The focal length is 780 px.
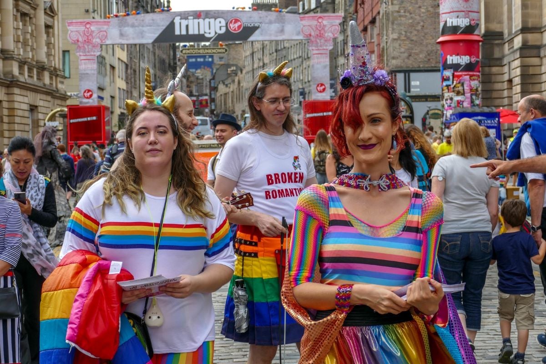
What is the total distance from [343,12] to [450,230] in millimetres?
75413

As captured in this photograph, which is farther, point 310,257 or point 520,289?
point 520,289

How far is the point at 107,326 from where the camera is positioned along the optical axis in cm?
298

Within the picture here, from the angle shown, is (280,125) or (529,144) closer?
(280,125)

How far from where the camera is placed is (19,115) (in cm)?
3700

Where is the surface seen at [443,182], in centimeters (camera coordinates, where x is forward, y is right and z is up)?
(676, 147, -1)

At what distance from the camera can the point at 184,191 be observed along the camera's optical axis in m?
3.46

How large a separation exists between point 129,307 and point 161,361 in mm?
270

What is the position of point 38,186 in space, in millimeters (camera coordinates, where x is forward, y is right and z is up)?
(6781, -2028, -37)

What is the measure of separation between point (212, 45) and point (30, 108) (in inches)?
384

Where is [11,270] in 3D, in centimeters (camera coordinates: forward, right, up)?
(523, -174, -59)

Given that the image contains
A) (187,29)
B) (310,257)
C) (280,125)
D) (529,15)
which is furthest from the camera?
(529,15)

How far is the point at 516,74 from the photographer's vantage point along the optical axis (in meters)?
34.5

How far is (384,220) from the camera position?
109 inches

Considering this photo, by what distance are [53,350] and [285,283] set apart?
93cm

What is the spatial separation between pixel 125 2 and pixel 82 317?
75337 millimetres

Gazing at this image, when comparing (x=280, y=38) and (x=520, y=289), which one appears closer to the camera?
(x=520, y=289)

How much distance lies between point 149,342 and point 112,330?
307mm

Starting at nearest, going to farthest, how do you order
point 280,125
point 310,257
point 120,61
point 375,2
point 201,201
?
point 310,257 → point 201,201 → point 280,125 → point 375,2 → point 120,61

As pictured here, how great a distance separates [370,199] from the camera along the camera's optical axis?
282cm

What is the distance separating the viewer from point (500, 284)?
22.2 ft

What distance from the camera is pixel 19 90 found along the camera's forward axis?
37156mm

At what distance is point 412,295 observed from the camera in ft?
8.28
